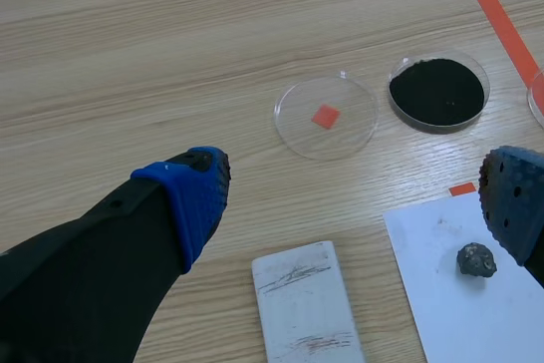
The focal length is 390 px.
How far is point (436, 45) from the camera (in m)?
0.380
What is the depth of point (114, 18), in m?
0.432
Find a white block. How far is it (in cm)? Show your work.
Position in the image: (306, 328)
Edges: (263, 337), (352, 315)
Size in the image = sqrt((352 - 263)**2 + (337 - 315)**2) = 92 px
Actual size ~ 6.1 cm
Depth = focal length * actual size / size in the image = 390 * 6.1 / 92 = 25.9 cm
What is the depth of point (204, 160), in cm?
10.1
